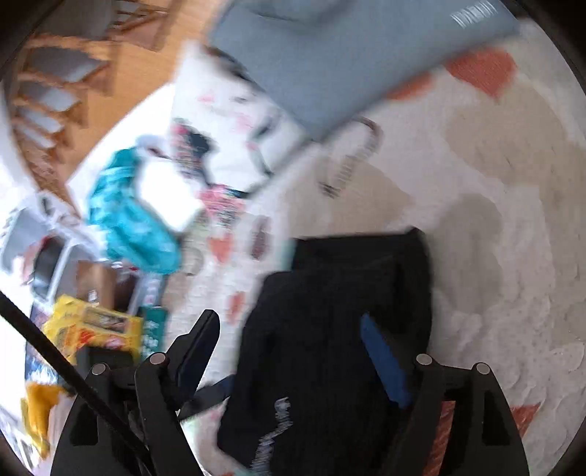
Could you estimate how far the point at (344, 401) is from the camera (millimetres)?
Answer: 95
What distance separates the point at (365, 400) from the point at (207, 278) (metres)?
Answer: 0.495
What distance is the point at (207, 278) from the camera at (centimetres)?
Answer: 52.3
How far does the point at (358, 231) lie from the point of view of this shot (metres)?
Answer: 0.188
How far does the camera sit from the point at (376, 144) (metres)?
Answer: 0.202
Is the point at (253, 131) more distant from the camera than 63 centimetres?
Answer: no
